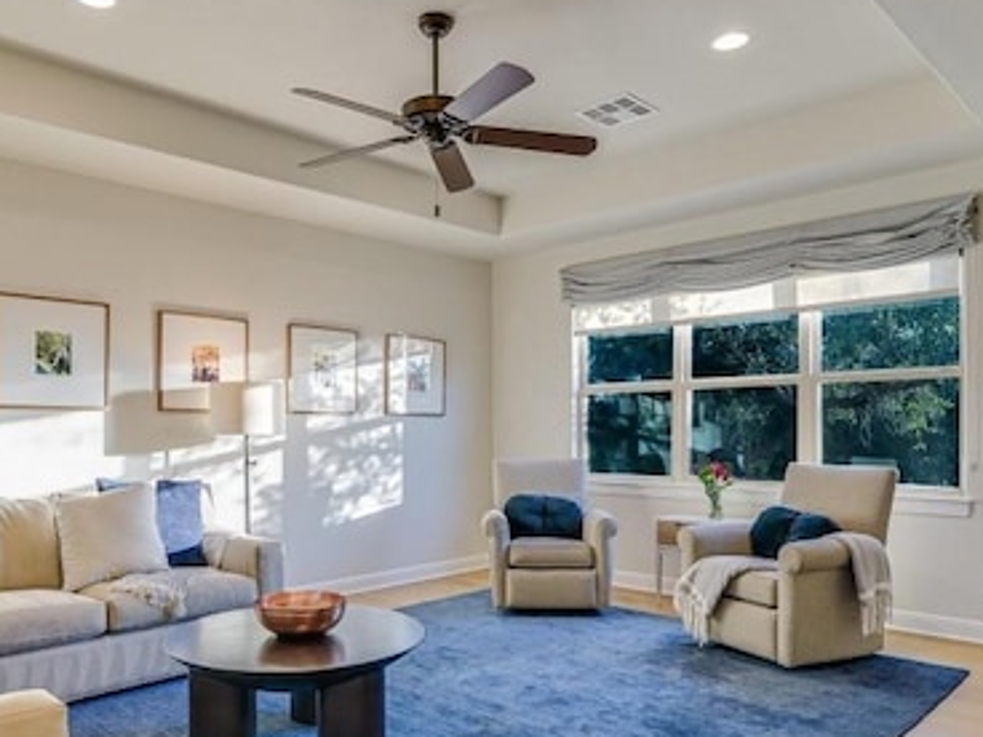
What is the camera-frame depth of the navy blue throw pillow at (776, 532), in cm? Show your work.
Opposite edges: (781, 504), (759, 558)
Actual size parallel to the image plane: about 30.9 cm
Size in pixels = sqrt((781 - 759)^2 + (558 - 504)^2) = 58 px
Focal length: about 820 px
Distance = focal length * actual size / size in pixels = 820 * 30.9 / 58 = 436.9 cm
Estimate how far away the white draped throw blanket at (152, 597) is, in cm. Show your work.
Opposite edges: (115, 580), (185, 611)
Actual size parallel to the image plane: about 33.3 cm
Size in pixels = sqrt((185 - 115)^2 + (611 - 580)^2) = 77 px
Distance = focal length * actual size / size in pixels = 820 * 33.3 / 77 = 354.6 cm
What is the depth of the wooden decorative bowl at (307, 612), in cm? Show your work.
Opposite edges: (255, 611), (345, 611)
Actual size parallel to the image plane: about 31.0 cm
Size in pixels = 345 - 255 = 90 px
Distance = focal length * actual size / size in pixels = 820 * 31.0 / 90 = 282.4 cm
